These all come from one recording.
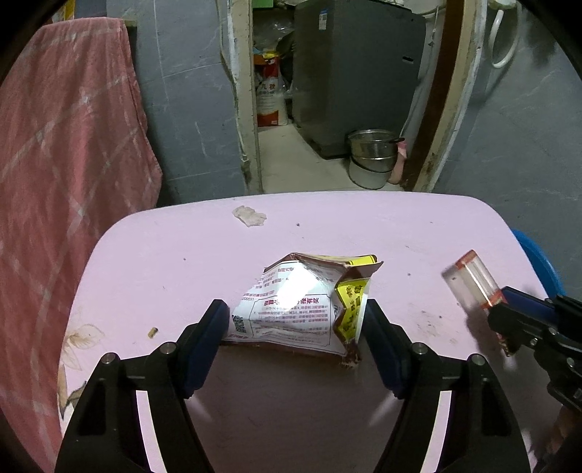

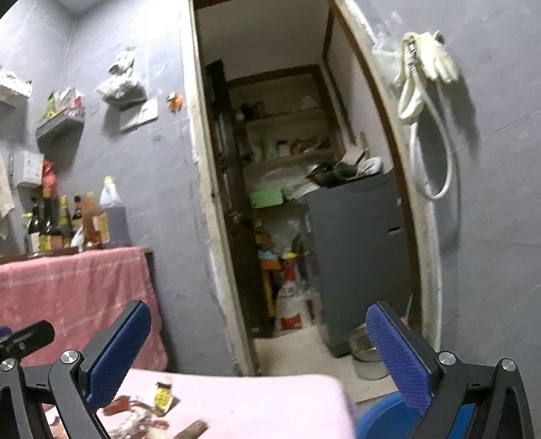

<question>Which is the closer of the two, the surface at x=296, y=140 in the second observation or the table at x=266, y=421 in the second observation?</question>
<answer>table at x=266, y=421 in the second observation</answer>
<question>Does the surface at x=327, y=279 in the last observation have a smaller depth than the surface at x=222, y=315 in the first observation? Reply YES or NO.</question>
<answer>NO</answer>
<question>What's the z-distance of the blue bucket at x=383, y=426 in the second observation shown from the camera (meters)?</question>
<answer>0.287</answer>
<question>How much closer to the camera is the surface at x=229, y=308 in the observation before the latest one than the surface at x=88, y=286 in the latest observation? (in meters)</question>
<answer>0.350</answer>
